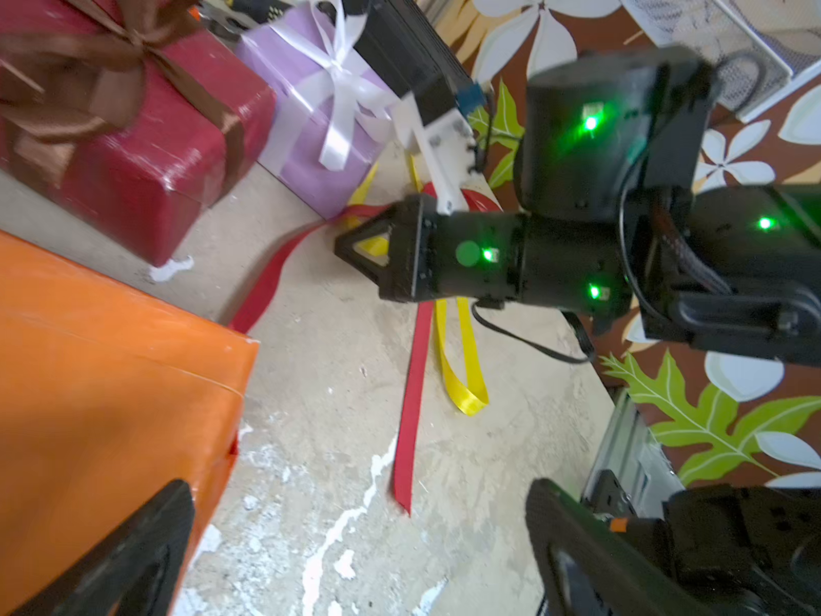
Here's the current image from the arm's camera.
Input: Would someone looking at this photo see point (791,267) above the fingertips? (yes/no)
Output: Yes
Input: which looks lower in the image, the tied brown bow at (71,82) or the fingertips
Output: The fingertips
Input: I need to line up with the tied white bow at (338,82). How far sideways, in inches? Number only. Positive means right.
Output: -0.9
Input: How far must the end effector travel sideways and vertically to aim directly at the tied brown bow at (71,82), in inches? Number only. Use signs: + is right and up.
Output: (-5.6, 4.1)
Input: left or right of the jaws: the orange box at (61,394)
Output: left
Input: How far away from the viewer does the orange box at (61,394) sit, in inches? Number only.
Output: 4.8
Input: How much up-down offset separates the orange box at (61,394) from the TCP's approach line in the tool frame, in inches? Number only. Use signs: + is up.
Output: 0.3
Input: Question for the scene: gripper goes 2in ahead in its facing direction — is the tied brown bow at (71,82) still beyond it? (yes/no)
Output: Yes
